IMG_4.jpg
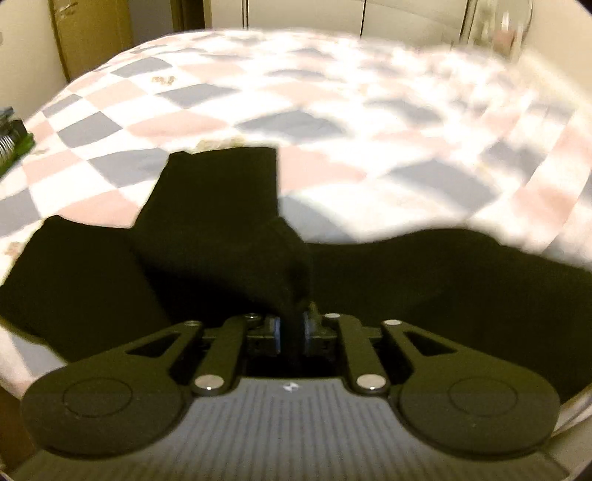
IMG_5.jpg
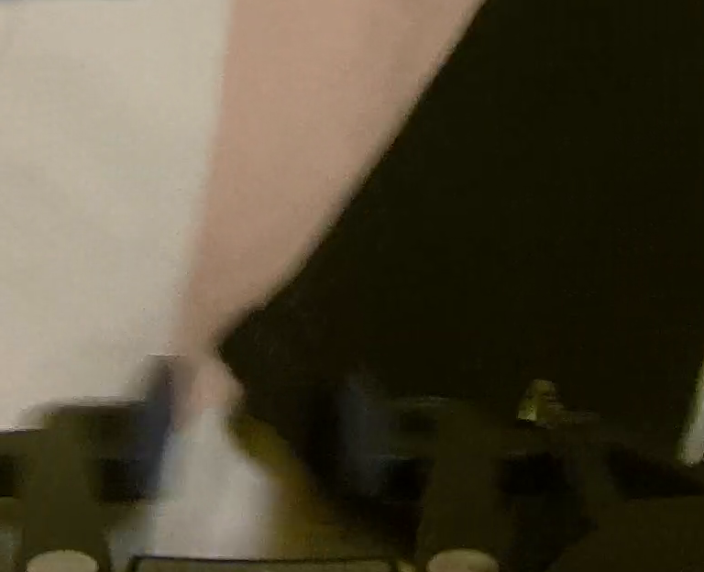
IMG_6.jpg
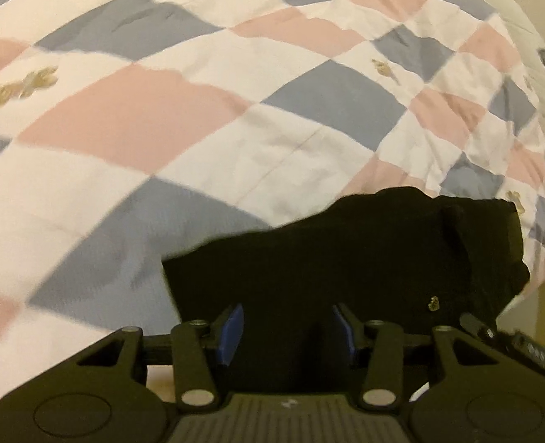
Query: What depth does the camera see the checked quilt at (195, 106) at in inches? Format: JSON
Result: {"result_in": 10.0}
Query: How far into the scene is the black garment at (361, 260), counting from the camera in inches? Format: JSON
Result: {"result_in": 10.2}
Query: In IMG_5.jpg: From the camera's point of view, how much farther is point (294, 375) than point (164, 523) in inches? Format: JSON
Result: {"result_in": 1.0}
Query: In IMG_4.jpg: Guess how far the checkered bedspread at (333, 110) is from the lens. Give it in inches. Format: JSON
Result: {"result_in": 17.4}
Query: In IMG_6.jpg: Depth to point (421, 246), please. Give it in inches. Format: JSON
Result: {"result_in": 11.3}
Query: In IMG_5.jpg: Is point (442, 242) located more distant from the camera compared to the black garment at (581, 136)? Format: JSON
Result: {"result": false}
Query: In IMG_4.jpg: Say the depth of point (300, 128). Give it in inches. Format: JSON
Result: {"result_in": 15.7}
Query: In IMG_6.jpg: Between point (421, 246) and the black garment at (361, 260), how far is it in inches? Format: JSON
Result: {"result_in": 3.1}
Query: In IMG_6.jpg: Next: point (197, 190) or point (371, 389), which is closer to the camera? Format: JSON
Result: {"result": "point (371, 389)"}
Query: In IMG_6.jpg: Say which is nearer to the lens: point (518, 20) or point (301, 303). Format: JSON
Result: {"result": "point (301, 303)"}
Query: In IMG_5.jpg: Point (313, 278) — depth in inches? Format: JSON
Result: {"result_in": 7.2}
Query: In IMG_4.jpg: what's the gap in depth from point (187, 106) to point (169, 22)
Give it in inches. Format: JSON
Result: {"result_in": 66.7}
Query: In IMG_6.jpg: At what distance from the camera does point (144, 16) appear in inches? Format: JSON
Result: {"result_in": 10.2}
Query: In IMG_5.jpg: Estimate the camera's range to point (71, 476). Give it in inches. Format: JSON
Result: {"result_in": 3.1}
